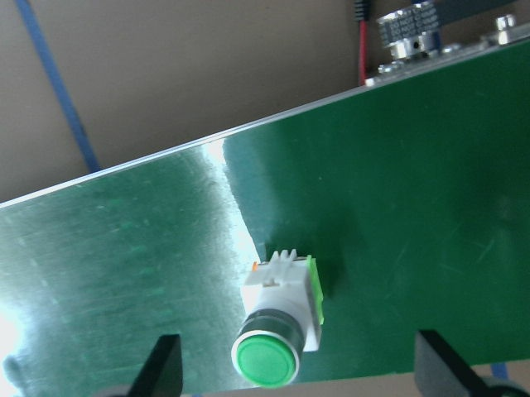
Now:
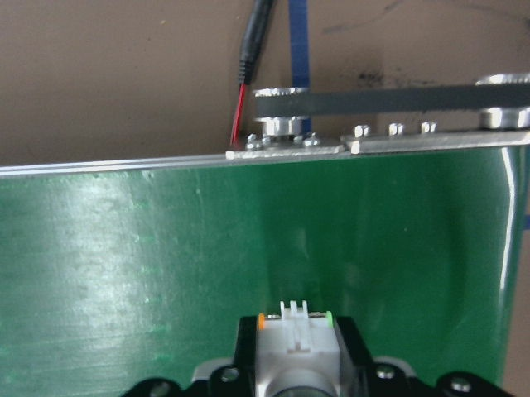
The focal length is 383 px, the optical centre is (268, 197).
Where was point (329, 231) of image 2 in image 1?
[488, 132]
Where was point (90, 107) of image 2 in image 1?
[230, 84]
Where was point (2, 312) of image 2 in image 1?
[206, 260]
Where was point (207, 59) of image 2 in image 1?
[323, 7]
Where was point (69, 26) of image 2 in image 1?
[200, 18]
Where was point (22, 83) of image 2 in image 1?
[174, 78]
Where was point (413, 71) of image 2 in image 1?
out of view
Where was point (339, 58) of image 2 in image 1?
out of view
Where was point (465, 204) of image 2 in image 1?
out of view
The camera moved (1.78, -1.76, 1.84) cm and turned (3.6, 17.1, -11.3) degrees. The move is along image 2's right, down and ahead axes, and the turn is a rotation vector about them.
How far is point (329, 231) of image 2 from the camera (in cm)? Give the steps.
Match in image 1: (488, 132)
Lens distortion: small
Without the rotation = (488, 132) rotated by (-3.6, -17.1, 11.3) degrees = (360, 191)
Parallax in y = 191 - 231 = -40 px
Pixels from centre = 191 - 197 = -6 px
Depth = (focal length · move down - pixels from centre · move ahead) / parallax = (383 · (-1.76) - (-6) · 1.84) / (-40) = (-674.08 - (-11.04)) / (-40) = -663.04 / (-40) = 16.6 cm
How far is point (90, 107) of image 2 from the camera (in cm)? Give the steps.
Match in image 1: (230, 84)
Lens distortion: small
Without the rotation = (230, 84) rotated by (-3.6, -17.1, 11.3) degrees = (133, 86)
Parallax in x = 133 - 90 = 43 px
Pixels from centre = 133 - 268 = -135 px
Depth = (focal length · move right - pixels from centre · move ahead) / parallax = (383 · 1.78 - (-135) · 1.84) / 43 = (681.74 - (-248.4)) / 43 = 930.14 / 43 = 21.6 cm
